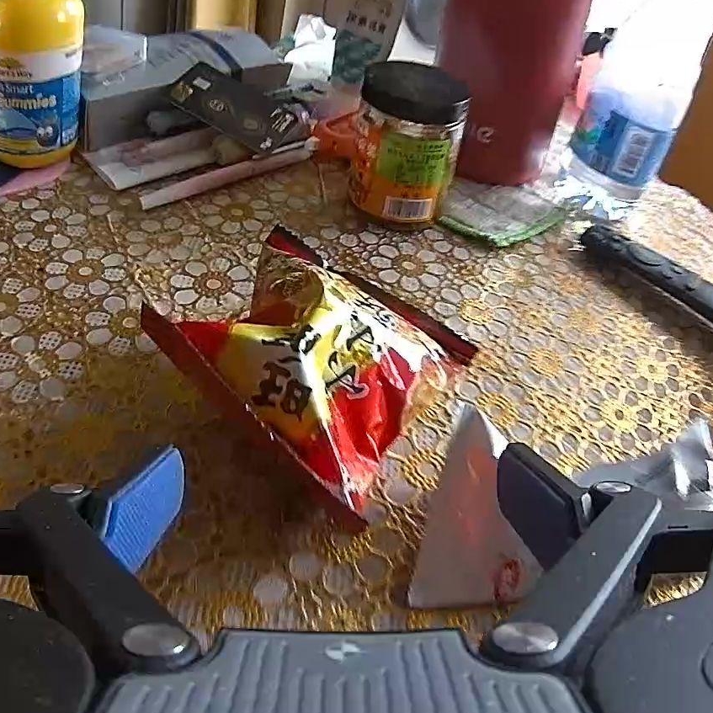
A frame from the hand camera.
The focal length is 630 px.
1. If the jar at 407,146 were pushed straight away from the black remote at 677,281, which way would it move from the camera's view, left or right?
left
2. Which way would a fan aimed from the black remote at 677,281 at the jar at 407,146 push the air, left or right as seen by the camera?
left
3. If the photo is rotated 90 degrees clockwise, which ends up farther right: the black remote at 677,281 or the jar at 407,146?
the jar
